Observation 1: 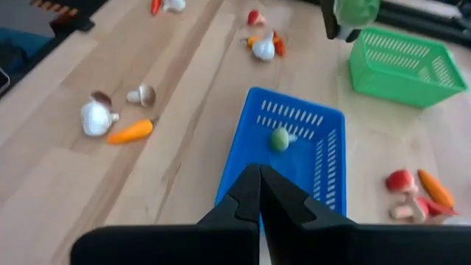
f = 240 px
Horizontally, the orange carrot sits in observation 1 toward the right.
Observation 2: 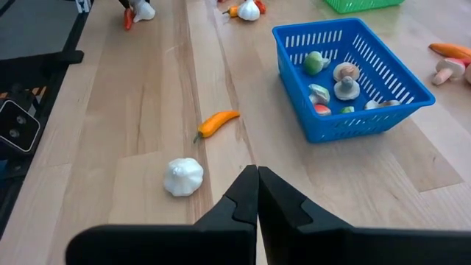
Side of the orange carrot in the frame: right.
